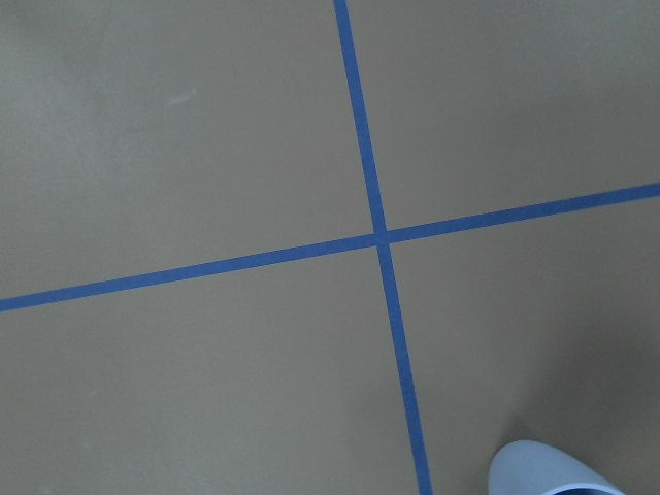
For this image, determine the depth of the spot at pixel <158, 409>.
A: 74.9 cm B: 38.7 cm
B: 38.7 cm

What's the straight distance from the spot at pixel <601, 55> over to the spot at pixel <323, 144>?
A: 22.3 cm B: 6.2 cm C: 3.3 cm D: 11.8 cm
A: 22.3 cm

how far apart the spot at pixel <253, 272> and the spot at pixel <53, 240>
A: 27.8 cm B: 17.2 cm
B: 17.2 cm

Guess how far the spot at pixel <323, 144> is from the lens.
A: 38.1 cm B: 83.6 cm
A: 38.1 cm

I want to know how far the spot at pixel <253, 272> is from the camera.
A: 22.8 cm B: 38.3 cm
B: 38.3 cm

